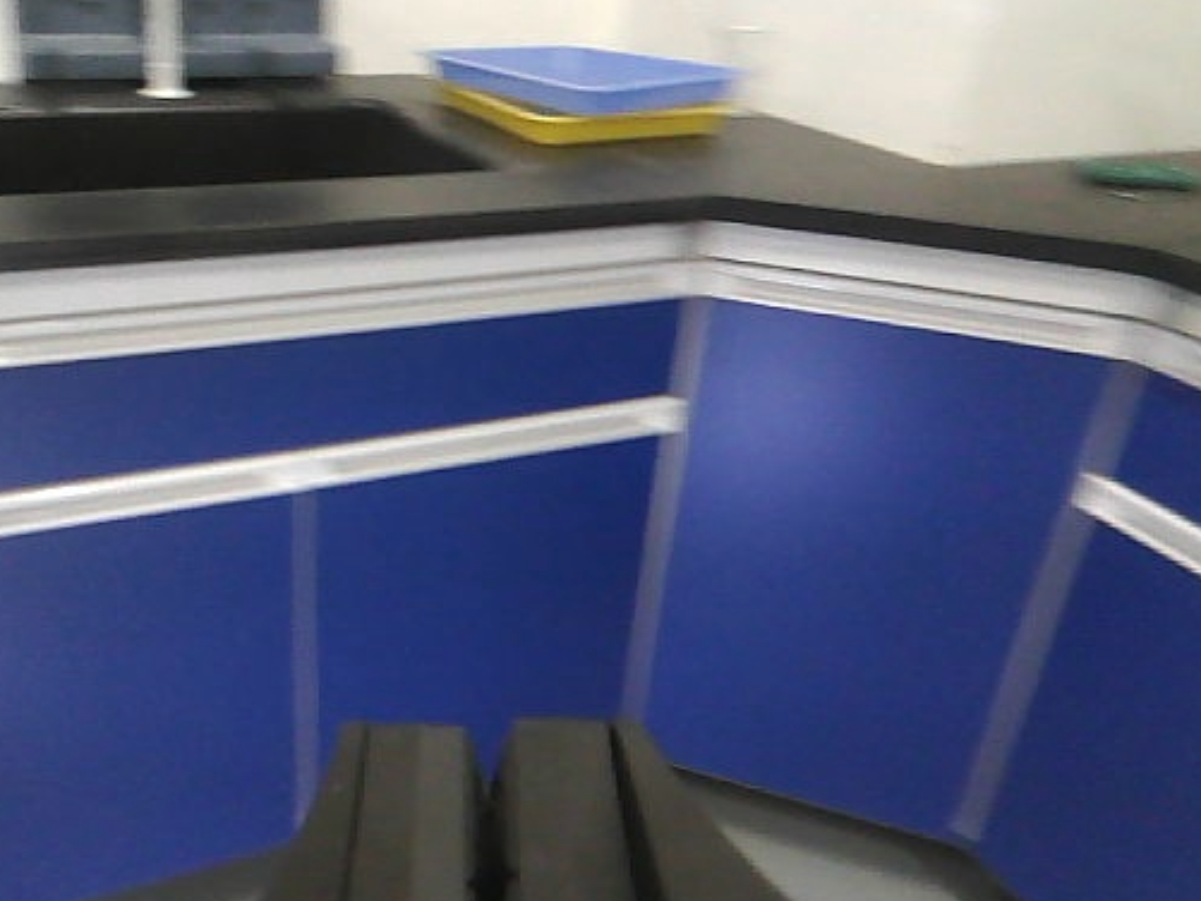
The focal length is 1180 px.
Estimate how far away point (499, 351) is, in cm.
109.9
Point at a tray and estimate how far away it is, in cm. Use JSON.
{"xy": [629, 89], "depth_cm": 123.0}
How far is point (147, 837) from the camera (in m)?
1.188
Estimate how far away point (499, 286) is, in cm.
106.8
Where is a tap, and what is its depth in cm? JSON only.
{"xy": [171, 51], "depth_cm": 140.2}
